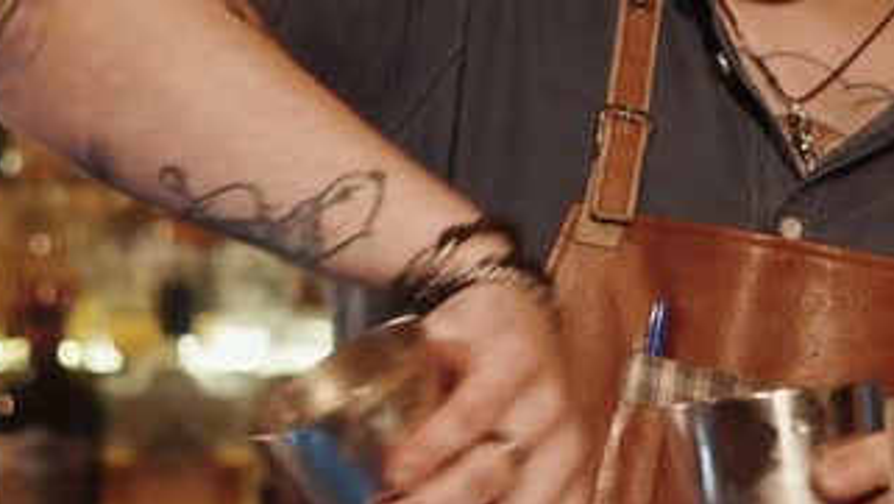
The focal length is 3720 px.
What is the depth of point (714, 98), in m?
1.932
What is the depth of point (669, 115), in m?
1.929
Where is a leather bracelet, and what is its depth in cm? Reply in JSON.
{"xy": [458, 279], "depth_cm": 148.7}
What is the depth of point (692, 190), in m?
1.918
